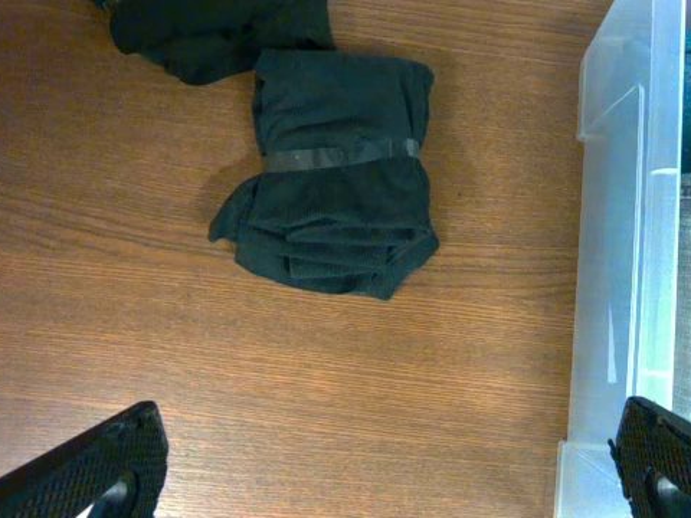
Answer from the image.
Quick check: fingertips to the black garment near (328, 228), along the approach axis, how far? I need it in cm. Roughly is fine. 19 centimetres
How far should the hand move laterally to line up with the black garment near (328, 228)? I need it in cm. Roughly is fine. 4 centimetres left
